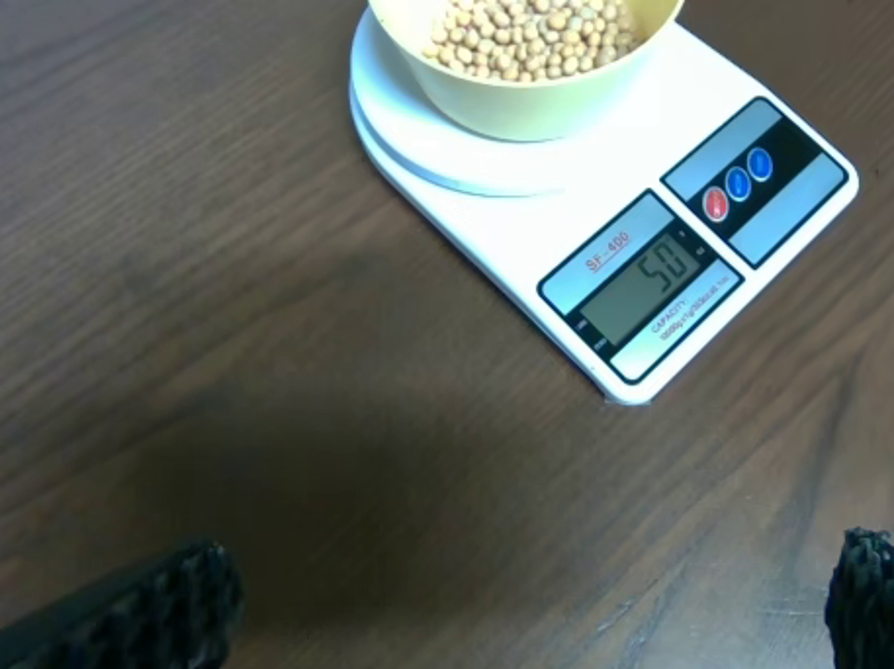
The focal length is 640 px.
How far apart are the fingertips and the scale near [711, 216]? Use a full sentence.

The scale near [711, 216] is located 20.4 cm from the end effector's fingertips.

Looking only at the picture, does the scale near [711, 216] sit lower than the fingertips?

No.

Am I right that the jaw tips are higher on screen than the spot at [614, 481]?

No.

